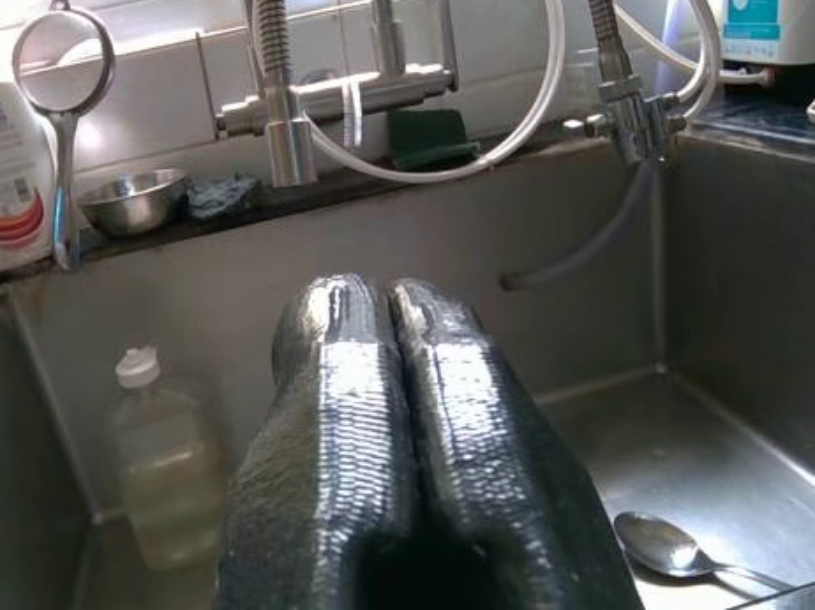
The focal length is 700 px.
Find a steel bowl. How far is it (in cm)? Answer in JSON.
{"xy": [131, 205], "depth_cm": 51.4}
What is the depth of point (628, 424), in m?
0.583
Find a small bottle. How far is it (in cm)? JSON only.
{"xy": [173, 487], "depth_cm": 51.0}
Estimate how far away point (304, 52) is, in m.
0.554
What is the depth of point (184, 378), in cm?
57.0
